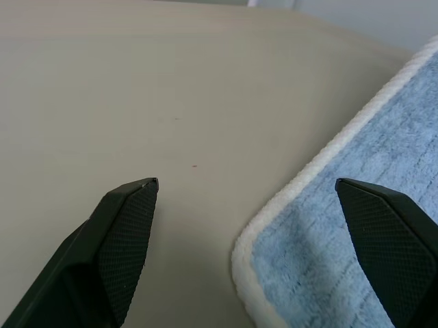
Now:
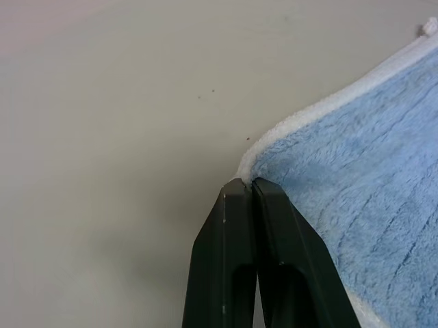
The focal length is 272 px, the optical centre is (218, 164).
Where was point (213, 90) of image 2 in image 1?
[164, 122]
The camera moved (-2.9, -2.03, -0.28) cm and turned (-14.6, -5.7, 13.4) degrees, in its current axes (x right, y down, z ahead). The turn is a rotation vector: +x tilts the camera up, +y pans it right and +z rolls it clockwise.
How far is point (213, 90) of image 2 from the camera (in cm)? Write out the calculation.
Same point in image 1: (164, 122)
Lens distortion: small
Without the rotation = (164, 122) rotated by (14.6, 5.7, -13.4) degrees = (172, 60)
Disparity in x = 172 - 213 = -41 px
Pixels from centre = 172 - 218 = -46 px
Depth = (focal length × move right - pixels from centre × move ahead) / disparity = (272 × (-2.9) - (-46) × (-0.28)) / (-41) = (-788.8 - 12.88) / (-41) = -801.68 / (-41) = 19.6 cm
